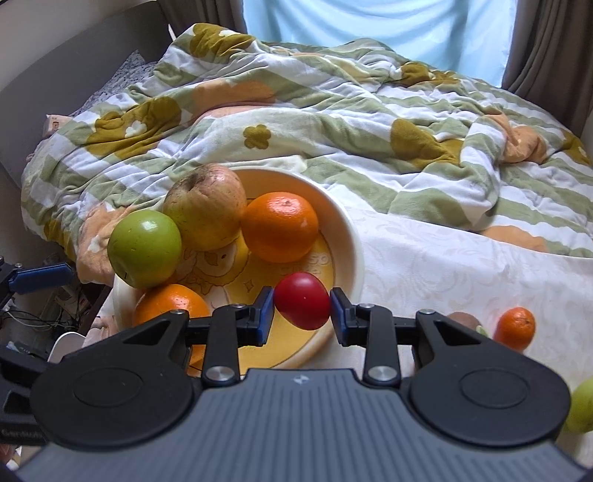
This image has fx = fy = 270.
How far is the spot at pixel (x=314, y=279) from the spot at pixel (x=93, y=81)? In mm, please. 1242 mm
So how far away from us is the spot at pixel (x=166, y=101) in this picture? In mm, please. 685 mm
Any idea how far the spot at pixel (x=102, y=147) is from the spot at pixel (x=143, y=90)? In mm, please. 261 mm
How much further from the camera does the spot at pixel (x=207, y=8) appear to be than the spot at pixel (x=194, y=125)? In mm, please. 264 mm
